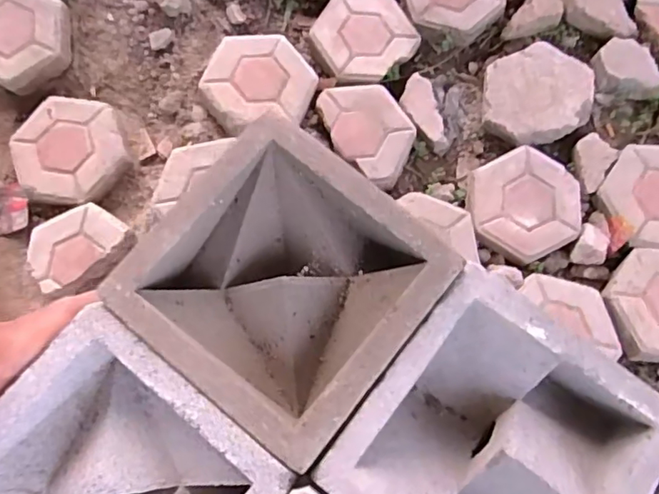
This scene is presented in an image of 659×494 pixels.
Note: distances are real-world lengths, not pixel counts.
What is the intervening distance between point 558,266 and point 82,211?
2.849 ft

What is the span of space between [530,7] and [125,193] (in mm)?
903

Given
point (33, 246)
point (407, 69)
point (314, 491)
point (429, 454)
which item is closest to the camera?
point (314, 491)

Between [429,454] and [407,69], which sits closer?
[429,454]

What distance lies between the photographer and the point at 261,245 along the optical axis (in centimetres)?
47.3

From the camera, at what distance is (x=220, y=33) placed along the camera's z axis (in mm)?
1152

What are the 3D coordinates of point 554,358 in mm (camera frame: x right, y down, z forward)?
(167, 83, 423)

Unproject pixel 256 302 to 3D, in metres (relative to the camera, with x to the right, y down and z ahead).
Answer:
(-0.057, 0.043, 0.445)

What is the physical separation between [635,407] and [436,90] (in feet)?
2.86

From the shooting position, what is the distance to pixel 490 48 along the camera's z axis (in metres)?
1.19

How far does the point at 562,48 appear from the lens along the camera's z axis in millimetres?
1179

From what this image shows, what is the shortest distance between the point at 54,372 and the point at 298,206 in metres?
0.22

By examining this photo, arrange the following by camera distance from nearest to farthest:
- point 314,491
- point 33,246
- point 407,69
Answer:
point 314,491 → point 33,246 → point 407,69

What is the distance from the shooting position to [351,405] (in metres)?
0.41

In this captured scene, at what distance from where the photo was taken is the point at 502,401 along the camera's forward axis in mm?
451

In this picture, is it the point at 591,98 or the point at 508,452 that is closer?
the point at 508,452

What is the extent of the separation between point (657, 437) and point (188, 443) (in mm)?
343

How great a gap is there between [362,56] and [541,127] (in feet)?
1.23

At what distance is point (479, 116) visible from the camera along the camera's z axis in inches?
45.75

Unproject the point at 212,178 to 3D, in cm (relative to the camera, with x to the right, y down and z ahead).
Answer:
(-9.0, -5.3, 44.0)

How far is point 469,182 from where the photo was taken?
1.09 m

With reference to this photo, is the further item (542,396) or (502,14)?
(502,14)

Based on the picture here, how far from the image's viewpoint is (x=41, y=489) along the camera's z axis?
42.9 centimetres
